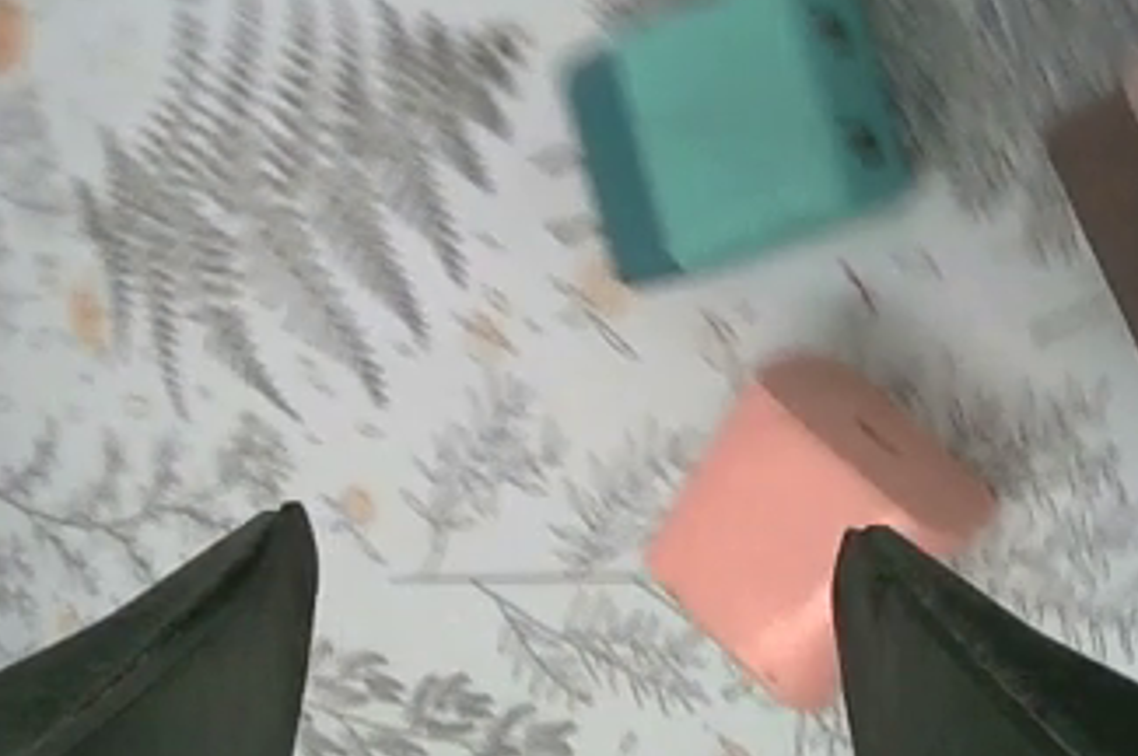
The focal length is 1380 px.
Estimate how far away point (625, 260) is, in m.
0.227
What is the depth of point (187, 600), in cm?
11.6
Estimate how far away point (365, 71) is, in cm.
29.3
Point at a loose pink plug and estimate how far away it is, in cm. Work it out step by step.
Pixel: (810, 530)
Edge pixels: (708, 633), (905, 411)
Size in the image = sqrt((905 - 708)^2 + (633 - 411)^2) = 297 px
Actual size ≈ 4.9 cm
Depth = focal length * actual size / size in the image = 1380 * 4.9 / 297 = 22.8 cm
